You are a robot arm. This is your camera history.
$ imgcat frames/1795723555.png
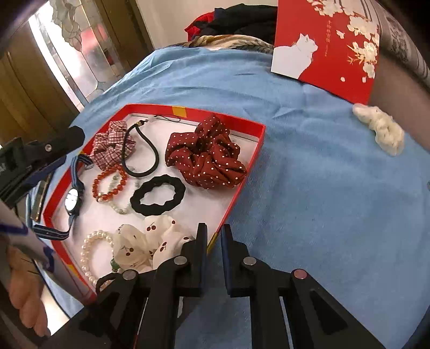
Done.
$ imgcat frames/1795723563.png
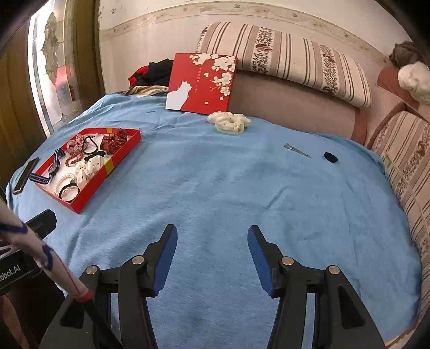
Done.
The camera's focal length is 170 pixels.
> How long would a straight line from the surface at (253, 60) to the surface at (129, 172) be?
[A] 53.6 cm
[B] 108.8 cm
A
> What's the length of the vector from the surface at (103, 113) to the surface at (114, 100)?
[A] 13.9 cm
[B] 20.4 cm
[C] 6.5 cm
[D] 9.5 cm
D
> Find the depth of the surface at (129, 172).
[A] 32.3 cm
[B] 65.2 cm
A
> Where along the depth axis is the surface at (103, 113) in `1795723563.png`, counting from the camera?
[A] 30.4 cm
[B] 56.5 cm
B
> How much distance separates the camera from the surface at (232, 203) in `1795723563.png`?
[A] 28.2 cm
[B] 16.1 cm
A
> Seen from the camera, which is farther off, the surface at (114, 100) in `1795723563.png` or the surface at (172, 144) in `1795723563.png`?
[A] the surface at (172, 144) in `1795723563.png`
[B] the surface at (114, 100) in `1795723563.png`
B
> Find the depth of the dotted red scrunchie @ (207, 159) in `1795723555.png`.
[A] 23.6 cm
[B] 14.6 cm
B
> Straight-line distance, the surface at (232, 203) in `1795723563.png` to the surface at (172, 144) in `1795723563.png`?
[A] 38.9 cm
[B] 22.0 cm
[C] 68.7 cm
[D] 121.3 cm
B
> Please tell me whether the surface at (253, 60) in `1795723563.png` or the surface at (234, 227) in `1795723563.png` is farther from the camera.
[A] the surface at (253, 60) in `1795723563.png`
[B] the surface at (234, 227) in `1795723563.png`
A
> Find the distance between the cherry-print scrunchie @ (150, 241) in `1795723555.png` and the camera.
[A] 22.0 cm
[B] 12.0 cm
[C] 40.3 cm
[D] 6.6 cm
B
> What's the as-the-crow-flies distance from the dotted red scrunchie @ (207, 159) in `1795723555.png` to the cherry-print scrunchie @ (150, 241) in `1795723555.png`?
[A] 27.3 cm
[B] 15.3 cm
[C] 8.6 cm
C
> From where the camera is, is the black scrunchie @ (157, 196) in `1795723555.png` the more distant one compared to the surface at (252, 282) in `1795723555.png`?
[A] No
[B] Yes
B
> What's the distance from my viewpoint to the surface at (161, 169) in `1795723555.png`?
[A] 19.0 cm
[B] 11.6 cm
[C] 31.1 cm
A
